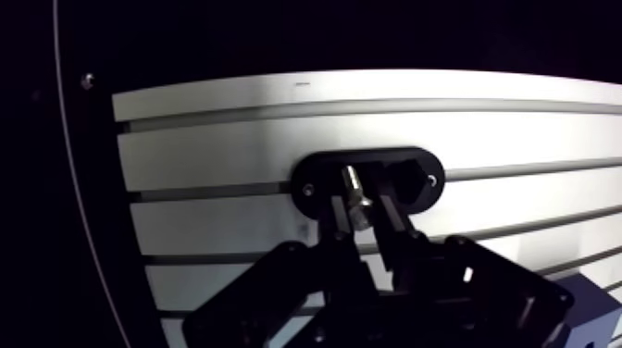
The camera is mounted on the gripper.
How far back from the lens is point <263, 188> (cm)?
24.0 cm.
What's the distance from my viewpoint to point <221, 192> (cm)?
24.0 cm.
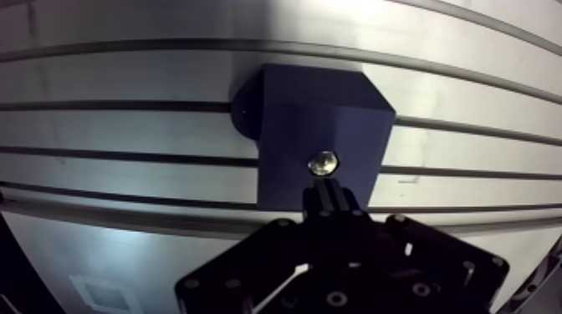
How far back from the lens is point <94, 28> (cm)?
20.1 cm.
What's the distance from my viewpoint to point <253, 28> (cm)?
20.8 cm.
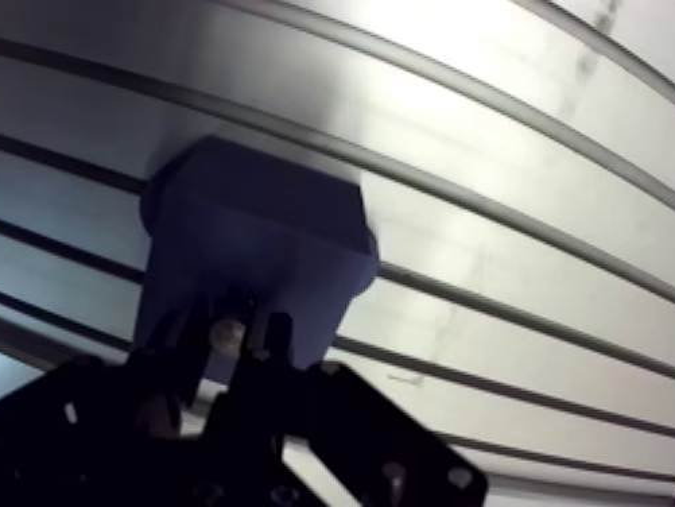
How far back from the lens is point <268, 277> (cm)?
17.6 cm.
What's the distance from my viewpoint to point <667, 347> (cm)?
28.8 cm.
